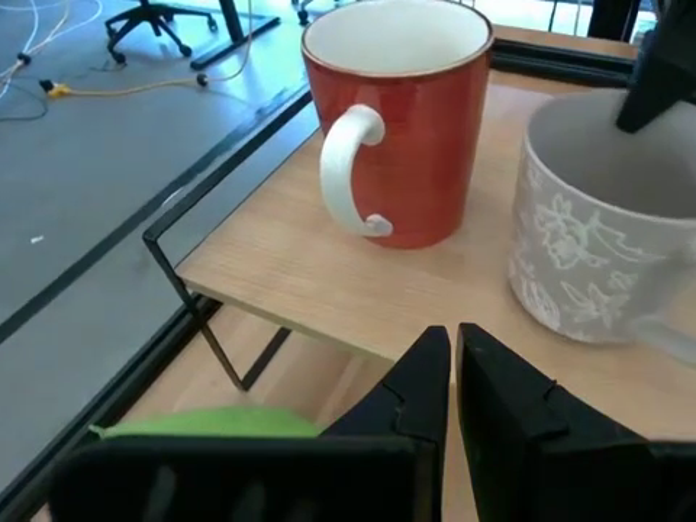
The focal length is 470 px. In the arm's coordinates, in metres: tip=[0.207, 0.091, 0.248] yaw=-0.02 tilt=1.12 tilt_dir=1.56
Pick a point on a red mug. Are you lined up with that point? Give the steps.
Red mug: at (395, 51)
Spot straight below the gripper: (443, 511)
Offset right in the image ≈ -0.019 m
Offset up in the image ≈ 0.213 m
Image right, in the arm's axes = (cos(yaw), sin(yaw)) = (cos(-0.02), sin(-0.02)) = (1.000, -0.020)
Image up, in the arm's axes = (-sin(yaw), cos(yaw)) = (0.020, 1.000)
Move = offset right * image right + offset up * image up = -0.019 * (1.000, -0.020) + 0.213 * (0.020, 1.000) = (-0.015, 0.213) m
New position = tip + move = (0.207, 0.091) + (-0.015, 0.213) = (0.192, 0.304) m
Distance to move = sqrt((-0.015)^2 + 0.213^2) = 0.214 m
Lined up (within 0.02 m)? 0.214 >= 0.02, so no
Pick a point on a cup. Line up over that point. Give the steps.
Cup: at (585, 253)
Spot straight below the gripper: (443, 511)
Offset right in the image ≈ 0.062 m
Offset up in the image ≈ 0.080 m
Image right, in the arm's axes = (cos(yaw), sin(yaw)) = (cos(-0.02), sin(-0.02)) = (1.000, -0.020)
Image up, in the arm's axes = (-sin(yaw), cos(yaw)) = (0.020, 1.000)
Move = offset right * image right + offset up * image up = 0.062 * (1.000, -0.020) + 0.080 * (0.020, 1.000) = (0.064, 0.079) m
New position = tip + move = (0.207, 0.091) + (0.064, 0.079) = (0.271, 0.170) m
Distance to move = sqrt(0.064^2 + 0.079^2) = 0.102 m
Already lined up (within 0.02 m)? 0.102 >= 0.02, so no
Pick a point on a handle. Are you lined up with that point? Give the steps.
Handle: at (358, 129)
Spot straight below the gripper: (443, 511)
Offset right in the image ≈ -0.032 m
Offset up in the image ≈ 0.122 m
Image right, in the arm's axes = (cos(yaw), sin(yaw)) = (cos(-0.02), sin(-0.02)) = (1.000, -0.020)
Image up, in the arm's axes = (-sin(yaw), cos(yaw)) = (0.020, 1.000)
Move = offset right * image right + offset up * image up = -0.032 * (1.000, -0.020) + 0.122 * (0.020, 1.000) = (-0.030, 0.123) m
New position = tip + move = (0.207, 0.091) + (-0.030, 0.123) = (0.177, 0.214) m
Distance to move = sqrt((-0.030)^2 + 0.123^2) = 0.127 m
Lined up (within 0.02 m)? 0.127 >= 0.02, so no
